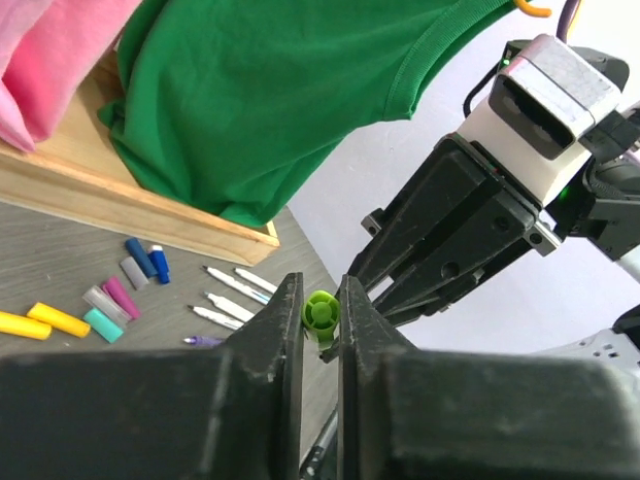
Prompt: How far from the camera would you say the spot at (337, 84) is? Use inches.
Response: 14.6 in

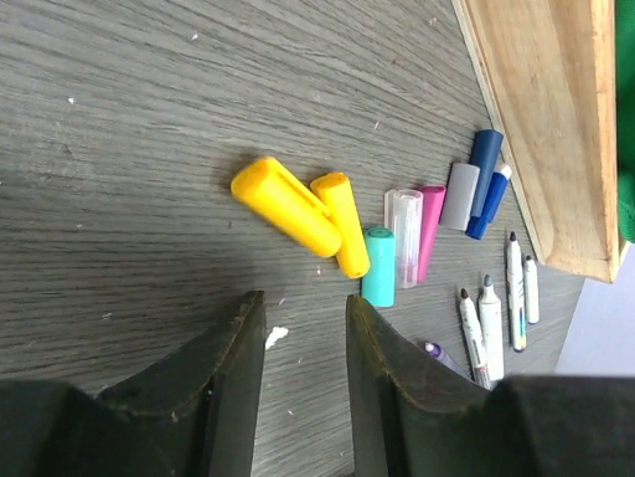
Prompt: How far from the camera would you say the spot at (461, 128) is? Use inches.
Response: 8.9 in

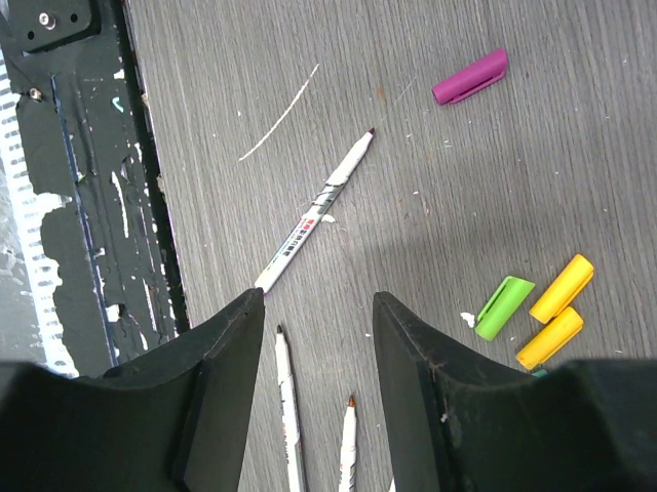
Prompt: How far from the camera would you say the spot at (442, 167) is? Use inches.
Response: 9.5 in

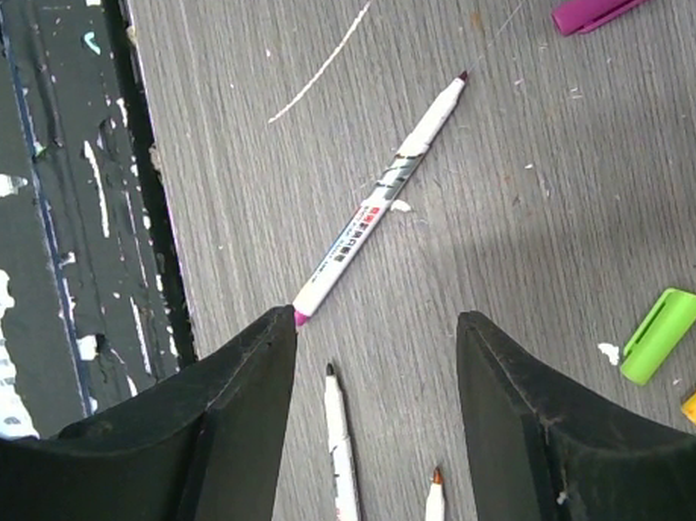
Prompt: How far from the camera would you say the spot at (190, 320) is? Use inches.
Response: 11.9 in

